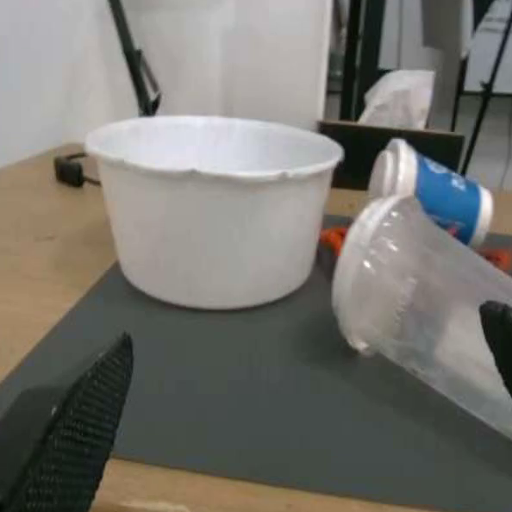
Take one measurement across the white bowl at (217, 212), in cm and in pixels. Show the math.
Physical size: about 17.5 cm
Edge pixels: (107, 209), (321, 216)
Apparent size = sqrt((321 - 107)^2 + (216 - 209)^2) = 214 px
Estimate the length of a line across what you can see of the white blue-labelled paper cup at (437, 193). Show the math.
Physical size: about 13.2 cm
Edge pixels: (375, 163), (490, 219)
Apparent size = sqrt((490 - 375)^2 + (219 - 163)^2) = 128 px
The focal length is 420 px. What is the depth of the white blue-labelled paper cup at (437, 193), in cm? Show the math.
Depth = focal length * physical size / apparent size = 420 * 13.2 / 128 = 43.3 cm
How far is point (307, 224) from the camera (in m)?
0.348
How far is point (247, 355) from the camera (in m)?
0.295
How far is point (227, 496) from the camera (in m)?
0.203
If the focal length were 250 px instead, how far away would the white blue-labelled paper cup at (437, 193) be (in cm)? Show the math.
Depth = focal length * physical size / apparent size = 250 * 13.2 / 128 = 25.8 cm
